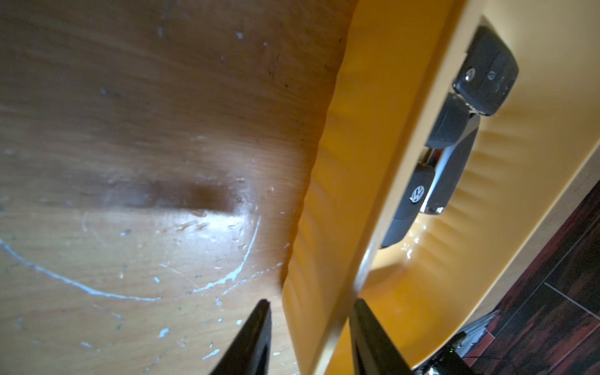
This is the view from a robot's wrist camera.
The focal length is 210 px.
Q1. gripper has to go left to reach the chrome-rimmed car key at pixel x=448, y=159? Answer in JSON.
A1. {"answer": false}

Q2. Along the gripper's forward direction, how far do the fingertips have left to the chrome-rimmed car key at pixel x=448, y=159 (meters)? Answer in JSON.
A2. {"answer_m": 0.081}

